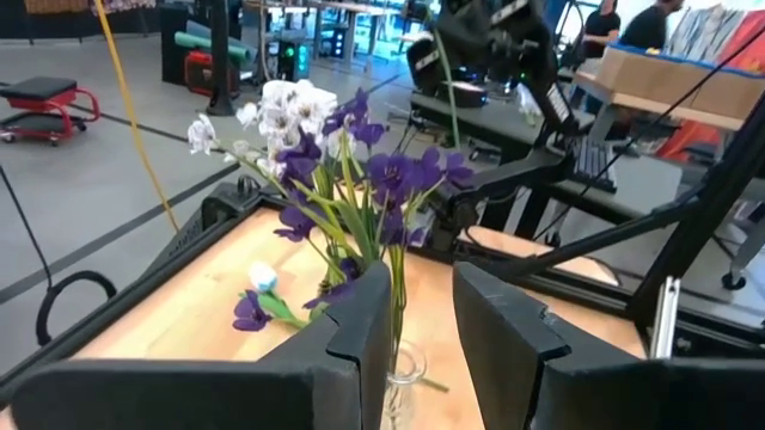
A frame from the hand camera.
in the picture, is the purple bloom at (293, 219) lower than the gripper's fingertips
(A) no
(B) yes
A
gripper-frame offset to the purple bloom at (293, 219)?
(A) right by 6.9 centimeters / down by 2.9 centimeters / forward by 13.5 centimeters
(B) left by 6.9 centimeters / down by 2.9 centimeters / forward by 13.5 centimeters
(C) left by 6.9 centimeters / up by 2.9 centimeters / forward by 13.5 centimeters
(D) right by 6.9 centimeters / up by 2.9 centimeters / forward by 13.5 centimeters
B
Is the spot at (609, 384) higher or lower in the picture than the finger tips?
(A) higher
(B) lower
B
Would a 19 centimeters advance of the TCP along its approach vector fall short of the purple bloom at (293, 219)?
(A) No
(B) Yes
A
